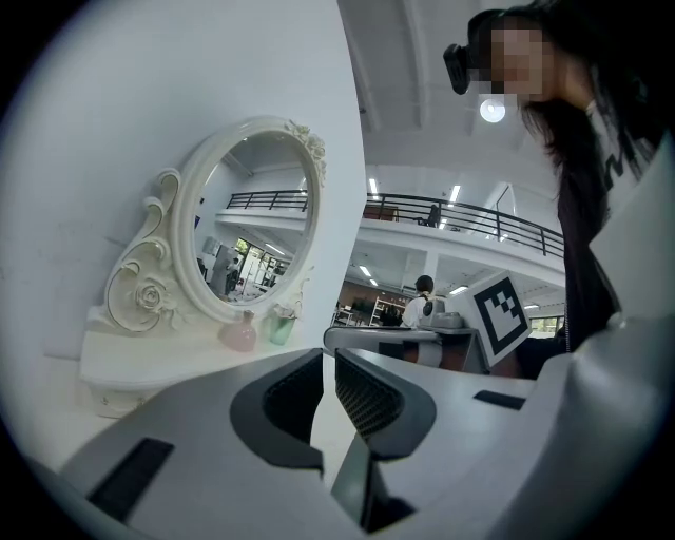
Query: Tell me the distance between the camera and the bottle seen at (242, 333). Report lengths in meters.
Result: The camera is 0.38 m from the bottle seen at (242, 333).
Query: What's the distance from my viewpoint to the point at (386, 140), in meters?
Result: The point at (386, 140) sits about 3.68 m away.
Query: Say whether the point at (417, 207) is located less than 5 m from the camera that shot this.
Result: yep
